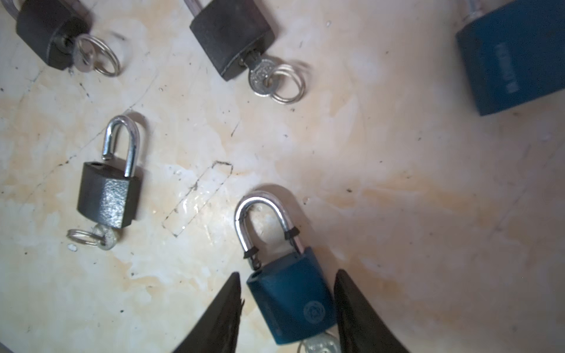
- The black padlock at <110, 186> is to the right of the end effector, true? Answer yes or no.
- no
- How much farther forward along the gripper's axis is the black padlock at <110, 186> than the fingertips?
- 0.035 meters
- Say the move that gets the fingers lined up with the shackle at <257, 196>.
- 0.014 meters left and 0.030 meters up
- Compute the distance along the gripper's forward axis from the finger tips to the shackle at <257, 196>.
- 0.027 meters
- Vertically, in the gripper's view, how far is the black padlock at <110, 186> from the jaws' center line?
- 0.031 meters up
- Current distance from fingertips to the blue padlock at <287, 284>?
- 0.002 meters
